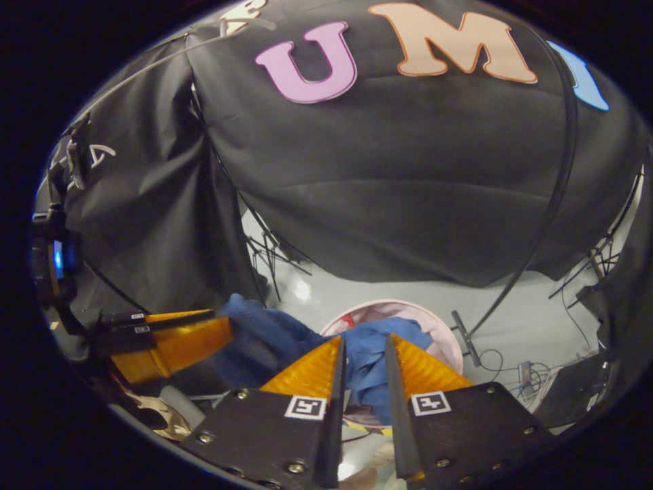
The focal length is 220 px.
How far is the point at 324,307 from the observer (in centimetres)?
128.7

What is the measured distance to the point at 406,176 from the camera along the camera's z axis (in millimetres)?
537

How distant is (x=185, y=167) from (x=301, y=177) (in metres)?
0.441

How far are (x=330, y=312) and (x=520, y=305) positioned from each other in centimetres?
122.3

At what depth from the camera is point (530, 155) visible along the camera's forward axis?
1.036ft

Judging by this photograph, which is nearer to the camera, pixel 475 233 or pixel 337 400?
pixel 337 400

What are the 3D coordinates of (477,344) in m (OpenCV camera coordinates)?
(0.878, 0.688, 0.938)

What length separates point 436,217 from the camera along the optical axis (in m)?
0.600

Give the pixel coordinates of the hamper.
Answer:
[386, 305]

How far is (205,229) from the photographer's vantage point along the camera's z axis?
2.414 ft

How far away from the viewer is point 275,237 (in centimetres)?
97.0

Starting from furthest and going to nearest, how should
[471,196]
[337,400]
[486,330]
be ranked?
[486,330]
[471,196]
[337,400]

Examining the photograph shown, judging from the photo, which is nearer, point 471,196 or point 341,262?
point 471,196

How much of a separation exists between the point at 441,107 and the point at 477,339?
1.342m

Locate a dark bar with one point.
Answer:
(555, 205)

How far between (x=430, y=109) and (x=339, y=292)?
1170 millimetres

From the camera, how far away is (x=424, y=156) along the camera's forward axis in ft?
1.554

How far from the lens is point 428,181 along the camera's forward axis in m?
0.520

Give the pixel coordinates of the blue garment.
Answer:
(369,363)

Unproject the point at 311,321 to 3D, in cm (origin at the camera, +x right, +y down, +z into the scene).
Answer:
(-10.3, 53.7, 127.6)
